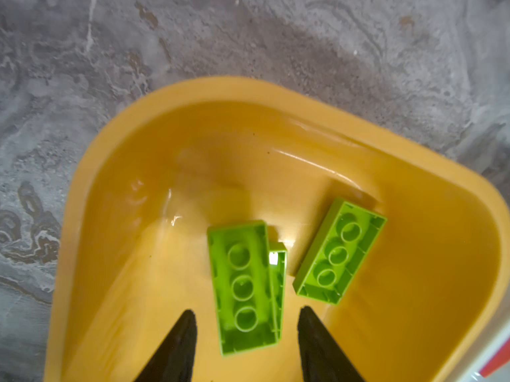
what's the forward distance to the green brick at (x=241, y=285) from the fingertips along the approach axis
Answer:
About 0.029 m
